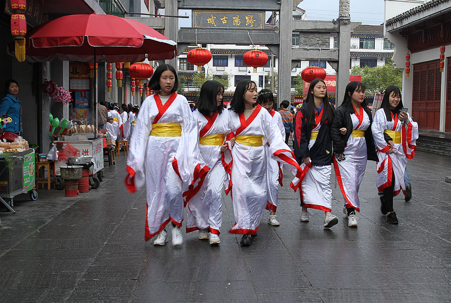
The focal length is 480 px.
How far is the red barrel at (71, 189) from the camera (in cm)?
800.0
